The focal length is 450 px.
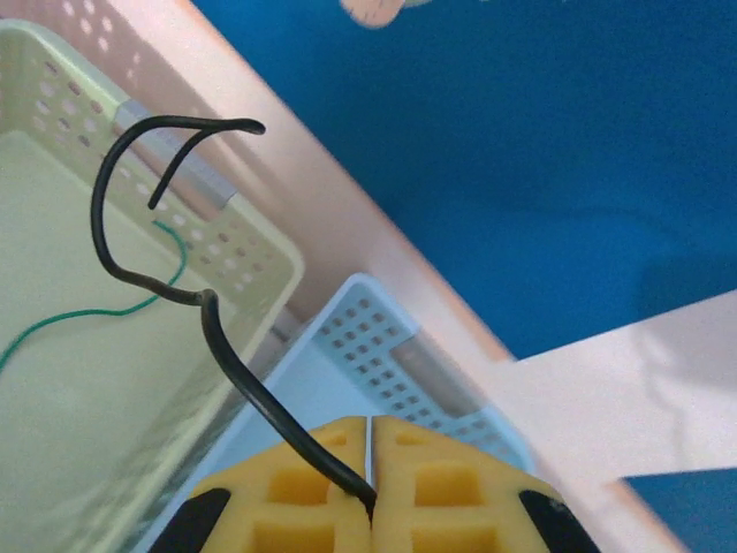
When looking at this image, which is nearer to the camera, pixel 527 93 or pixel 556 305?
pixel 527 93

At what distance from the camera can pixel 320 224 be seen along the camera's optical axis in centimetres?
31.7

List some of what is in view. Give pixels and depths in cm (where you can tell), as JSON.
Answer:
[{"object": "green basket", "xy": [259, 247], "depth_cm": 28.5}, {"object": "single black cable", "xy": [213, 312]}, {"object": "thin green wire", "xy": [93, 309]}]

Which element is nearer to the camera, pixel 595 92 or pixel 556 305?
pixel 595 92

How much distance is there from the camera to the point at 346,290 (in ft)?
0.974

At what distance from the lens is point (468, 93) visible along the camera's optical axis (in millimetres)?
222

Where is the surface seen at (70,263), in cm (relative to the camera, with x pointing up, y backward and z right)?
(0.8, -27.8, -18.3)

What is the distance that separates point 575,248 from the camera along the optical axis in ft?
0.800

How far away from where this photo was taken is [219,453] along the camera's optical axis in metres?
0.214

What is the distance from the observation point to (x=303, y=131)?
27.9cm

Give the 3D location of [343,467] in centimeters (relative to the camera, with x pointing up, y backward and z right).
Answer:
(-2.7, -6.3, -0.3)

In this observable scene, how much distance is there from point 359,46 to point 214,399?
19.5 centimetres

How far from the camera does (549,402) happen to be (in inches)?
12.56

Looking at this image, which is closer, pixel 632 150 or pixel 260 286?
pixel 632 150

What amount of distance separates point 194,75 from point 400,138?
0.146 m

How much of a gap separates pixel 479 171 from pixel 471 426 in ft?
0.665

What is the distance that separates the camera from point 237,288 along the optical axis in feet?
1.021

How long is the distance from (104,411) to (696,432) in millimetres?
357
